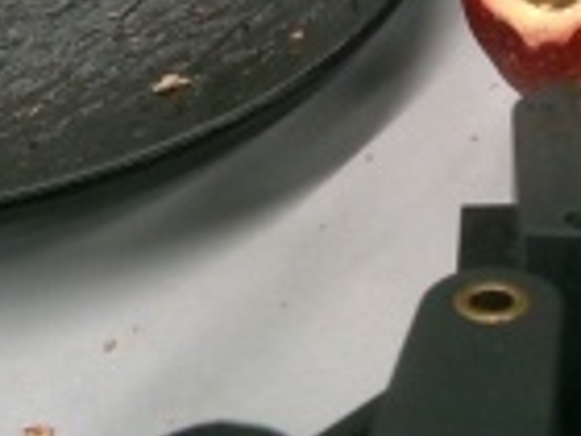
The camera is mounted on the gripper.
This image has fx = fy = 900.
- the surface at column 209, row 51 range from camera: 18.9 cm
- the surface at column 504, row 429 z-depth: 5.7 cm
- lens-to-surface at column 342, row 143 distance: 19.1 cm
- the surface at column 504, row 429 to the surface at column 209, row 51 dist: 14.3 cm
- the surface at column 217, row 301 observed depth: 17.1 cm
- the surface at column 176, row 359 camera range: 16.4 cm
- the surface at column 234, row 39 distance to camera: 18.9 cm
- camera range to the surface at column 558, row 201: 7.6 cm
